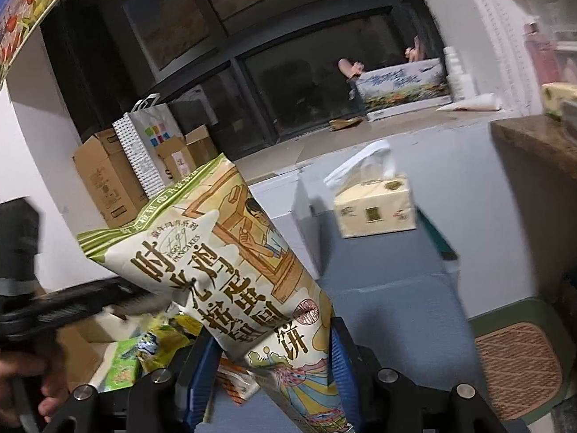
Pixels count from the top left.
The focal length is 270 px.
[request] Tell me how wide the tissue box at <371, 208> is. Report lengths in centimeters. A rough figure will do. Reply in plain English.
[reply] Side to side, the width of the tissue box at <371, 208> is about 9 cm.
[request] What's the spatial distance between the green packet at <121, 376> and the tissue box at <371, 208> (centimeters)? A rough figure will do. Reply in plain English.
[reply] The green packet at <121, 376> and the tissue box at <371, 208> sit about 50 cm from each other.
